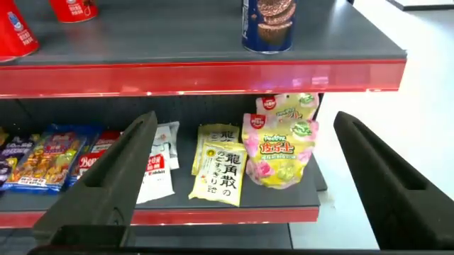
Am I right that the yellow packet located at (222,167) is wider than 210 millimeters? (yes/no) No.
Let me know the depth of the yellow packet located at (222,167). It's roughly 64.9 centimeters from the lens.
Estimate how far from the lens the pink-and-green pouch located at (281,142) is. It's roughly 54.7 centimeters from the lens.
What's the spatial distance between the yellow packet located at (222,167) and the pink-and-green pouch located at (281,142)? roughly 18.9 centimeters
